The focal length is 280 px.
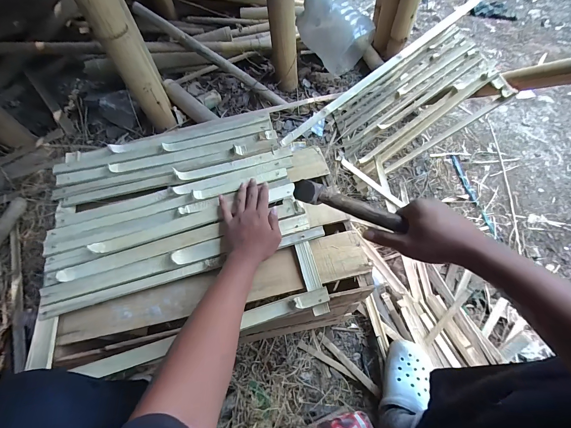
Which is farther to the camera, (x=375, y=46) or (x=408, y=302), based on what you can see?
(x=375, y=46)

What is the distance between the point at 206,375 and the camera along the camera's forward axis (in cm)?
30.4

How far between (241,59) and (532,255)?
1.307 metres

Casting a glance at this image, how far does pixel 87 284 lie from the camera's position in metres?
0.501

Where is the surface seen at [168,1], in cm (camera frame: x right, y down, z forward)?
(-55.0, -100.2, 129.6)

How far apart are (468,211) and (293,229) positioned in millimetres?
770

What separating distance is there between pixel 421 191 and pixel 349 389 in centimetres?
69.9

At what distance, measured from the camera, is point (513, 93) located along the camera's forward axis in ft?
2.250

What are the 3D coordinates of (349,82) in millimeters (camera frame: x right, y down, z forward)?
(297, -615, 1285)

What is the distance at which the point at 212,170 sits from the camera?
24.21 inches

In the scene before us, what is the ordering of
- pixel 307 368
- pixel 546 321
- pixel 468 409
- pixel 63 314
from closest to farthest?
1. pixel 546 321
2. pixel 468 409
3. pixel 63 314
4. pixel 307 368

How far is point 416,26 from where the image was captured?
62.04 inches

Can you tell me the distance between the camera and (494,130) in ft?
3.797

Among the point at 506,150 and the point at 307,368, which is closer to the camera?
the point at 307,368

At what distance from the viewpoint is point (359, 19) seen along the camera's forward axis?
1.065 metres

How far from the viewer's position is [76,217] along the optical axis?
571 millimetres

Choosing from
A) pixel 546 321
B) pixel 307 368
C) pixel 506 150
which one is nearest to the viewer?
pixel 546 321

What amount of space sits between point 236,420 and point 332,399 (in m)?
0.249

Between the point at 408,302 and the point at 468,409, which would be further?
the point at 408,302

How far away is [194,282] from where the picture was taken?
517mm

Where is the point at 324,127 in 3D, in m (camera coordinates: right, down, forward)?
(0.166, -0.366, 1.161)

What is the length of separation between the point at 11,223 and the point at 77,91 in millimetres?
662

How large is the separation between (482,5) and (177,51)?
69.53 inches
